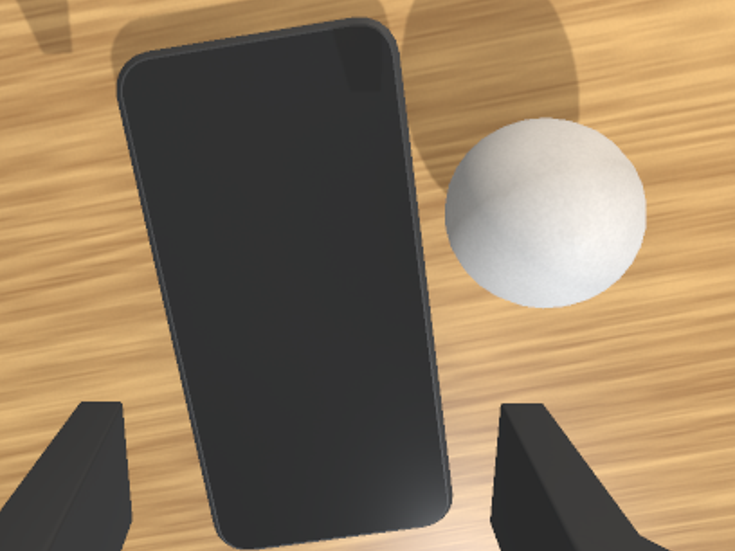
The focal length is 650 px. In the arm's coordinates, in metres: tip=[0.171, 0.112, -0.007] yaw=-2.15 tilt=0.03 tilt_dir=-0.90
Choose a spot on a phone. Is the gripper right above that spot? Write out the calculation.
Phone: at (292, 278)
Where the gripper would land: (308, 320)
Offset right in the image ≈ -0.004 m
Offset up in the image ≈ 0.012 m
Image right, in the arm's axes = (cos(yaw), sin(yaw)) = (cos(-2.15), sin(-2.15)) = (-0.547, -0.837)
Image up, in the arm's axes = (-sin(yaw), cos(yaw)) = (0.837, -0.547)
Move = offset right * image right + offset up * image up = -0.004 * (-0.547, -0.837) + 0.012 * (0.837, -0.547) = (0.012, -0.003) m
Target = tip + move = (0.171, 0.112) + (0.012, -0.003) = (0.183, 0.109) m
Length of the move = sqrt(0.012^2 + (-0.003)^2) = 0.012 m
Lined up (within 0.02 m)? 0.012 < 0.02, so yes
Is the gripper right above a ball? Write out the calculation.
Ball: at (544, 213)
Where the gripper would land: (308, 320)
Offset right in the image ≈ 0.046 m
Offset up in the image ≈ 0.037 m
Image right, in the arm's axes = (cos(yaw), sin(yaw)) = (cos(-2.15), sin(-2.15)) = (-0.547, -0.837)
Image up, in the arm's axes = (-sin(yaw), cos(yaw)) = (0.837, -0.547)
Move = offset right * image right + offset up * image up = 0.046 * (-0.547, -0.837) + 0.037 * (0.837, -0.547) = (0.006, -0.059) m
Target = tip + move = (0.171, 0.112) + (0.006, -0.059) = (0.177, 0.053) m
Length of the move = sqrt(0.006^2 + (-0.059)^2) = 0.059 m
Lined up (within 0.02 m)? 0.059 >= 0.02, so no
